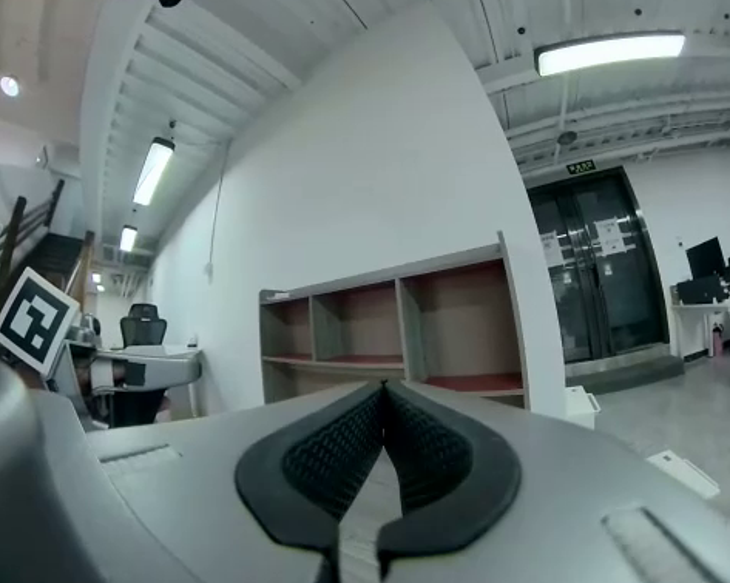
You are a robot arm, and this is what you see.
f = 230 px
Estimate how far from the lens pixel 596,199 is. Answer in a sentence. Pixel 596,199 has a depth from the camera of 2.07 m.
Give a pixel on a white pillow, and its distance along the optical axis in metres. The camera can't see the white pillow from here.
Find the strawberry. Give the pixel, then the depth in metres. I'd need a view that shows the strawberry, and this one doesn't.
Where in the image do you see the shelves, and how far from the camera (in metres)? 389,330, 0.69 m
